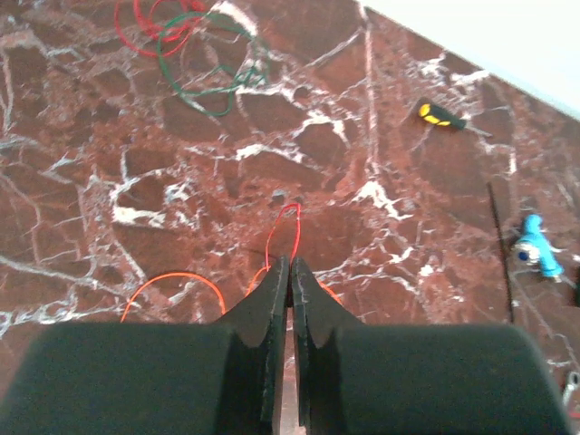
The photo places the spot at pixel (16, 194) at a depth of thirty-three centimetres.
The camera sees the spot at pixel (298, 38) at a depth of forty-eight centimetres.
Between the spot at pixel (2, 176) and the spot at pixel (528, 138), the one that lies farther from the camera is the spot at pixel (528, 138).
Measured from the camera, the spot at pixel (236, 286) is thirty-nine centimetres away.
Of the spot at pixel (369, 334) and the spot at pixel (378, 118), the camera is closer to the spot at pixel (369, 334).
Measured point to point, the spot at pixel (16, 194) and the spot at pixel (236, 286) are twenty-three centimetres apart.
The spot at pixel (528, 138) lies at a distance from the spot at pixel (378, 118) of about thirty-one centimetres.
